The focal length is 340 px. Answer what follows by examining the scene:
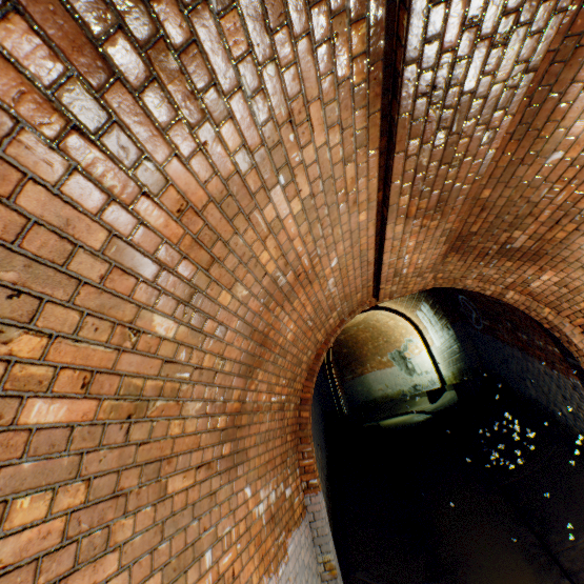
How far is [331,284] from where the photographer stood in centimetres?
379

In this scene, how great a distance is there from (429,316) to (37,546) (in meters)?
12.8

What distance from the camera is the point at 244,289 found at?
2235mm

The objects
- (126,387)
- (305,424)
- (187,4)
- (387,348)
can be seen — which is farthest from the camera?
(387,348)

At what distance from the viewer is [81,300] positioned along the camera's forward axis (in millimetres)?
1157

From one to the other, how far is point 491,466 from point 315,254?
6.67 meters

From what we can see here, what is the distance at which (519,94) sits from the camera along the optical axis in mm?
1889

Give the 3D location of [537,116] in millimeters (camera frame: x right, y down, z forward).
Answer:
(1699, -1218, 2195)

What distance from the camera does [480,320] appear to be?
8.18m

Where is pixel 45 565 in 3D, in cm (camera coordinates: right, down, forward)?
(-77, 85, 114)

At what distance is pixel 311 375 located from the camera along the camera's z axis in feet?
17.0

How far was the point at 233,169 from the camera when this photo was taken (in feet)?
5.05

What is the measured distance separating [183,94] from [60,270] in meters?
0.70

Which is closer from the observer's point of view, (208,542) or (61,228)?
(61,228)

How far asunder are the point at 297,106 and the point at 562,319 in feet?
16.8

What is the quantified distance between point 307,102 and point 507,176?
218 centimetres

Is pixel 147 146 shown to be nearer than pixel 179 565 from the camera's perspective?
Yes

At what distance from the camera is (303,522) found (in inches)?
172

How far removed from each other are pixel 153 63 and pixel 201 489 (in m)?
2.21

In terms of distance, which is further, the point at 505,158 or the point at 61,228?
the point at 505,158

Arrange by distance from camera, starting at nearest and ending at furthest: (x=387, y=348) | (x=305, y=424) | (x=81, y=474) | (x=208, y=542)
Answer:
(x=81, y=474) → (x=208, y=542) → (x=305, y=424) → (x=387, y=348)

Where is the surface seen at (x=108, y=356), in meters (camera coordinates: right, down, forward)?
(-0.69, 0.24, 1.33)

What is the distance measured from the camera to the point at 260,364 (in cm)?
305
